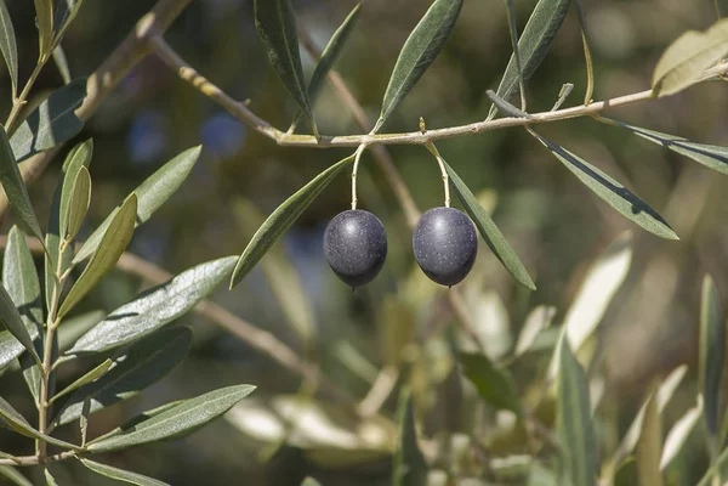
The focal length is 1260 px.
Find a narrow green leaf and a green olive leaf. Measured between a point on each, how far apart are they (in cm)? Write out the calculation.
Narrow green leaf: at (176, 419), depth ~ 32.8 cm
Green olive leaf: at (612, 191), depth ~ 32.8 cm
Difference across the image ~ 12.8 cm
Depth difference = 32.8 - 32.8 = 0.0 cm
Distance = sqrt(difference across the image**2 + depth difference**2) = sqrt(12.8**2 + 0.0**2) = 12.8 cm
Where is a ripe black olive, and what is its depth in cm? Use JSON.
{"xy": [445, 246], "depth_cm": 32.3}
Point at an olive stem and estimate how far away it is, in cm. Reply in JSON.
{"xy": [354, 174], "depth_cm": 34.0}
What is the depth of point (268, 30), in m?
0.322
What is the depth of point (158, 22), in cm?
37.1
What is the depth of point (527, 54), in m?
0.338
